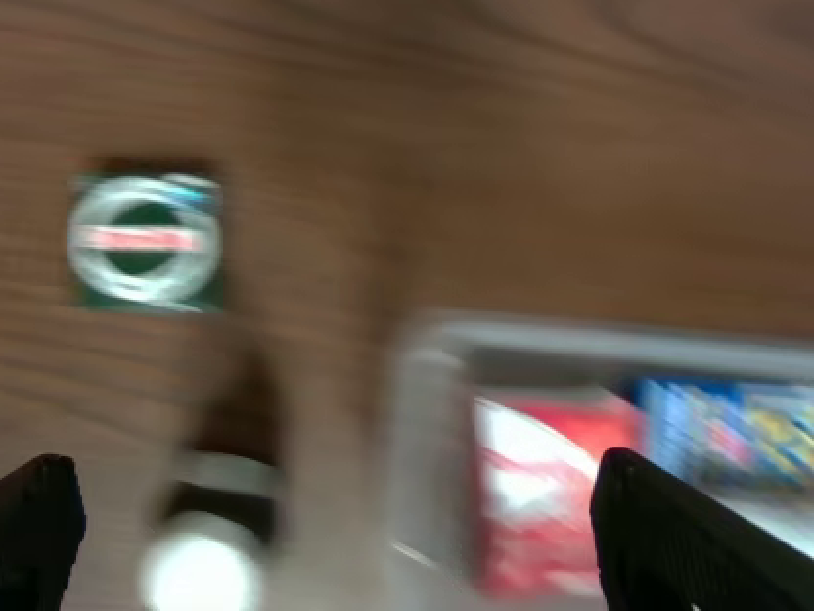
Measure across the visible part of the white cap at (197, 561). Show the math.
Physical span ≈ 3.7 cm
Endpoints: (143, 561), (259, 561)
Apparent span = 259 - 143 = 116 px
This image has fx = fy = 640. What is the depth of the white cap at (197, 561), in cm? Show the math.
Depth = focal length · physical span / apparent span = 640 · 3.7 / 116 = 20.4 cm
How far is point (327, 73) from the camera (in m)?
0.329
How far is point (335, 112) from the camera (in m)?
0.327
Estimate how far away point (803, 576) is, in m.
0.059
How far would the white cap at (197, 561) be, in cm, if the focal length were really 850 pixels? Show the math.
Depth = focal length · physical span / apparent span = 850 · 3.7 / 116 = 27.1 cm
